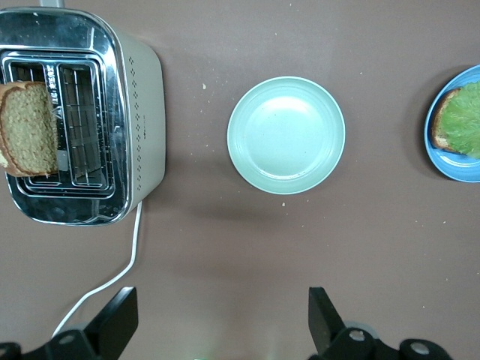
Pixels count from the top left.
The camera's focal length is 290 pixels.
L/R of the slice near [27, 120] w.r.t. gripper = left
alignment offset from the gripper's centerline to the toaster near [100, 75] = 0.146 m left, 0.167 m up
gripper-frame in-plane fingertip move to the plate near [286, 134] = 0.085 m right, 0.116 m up
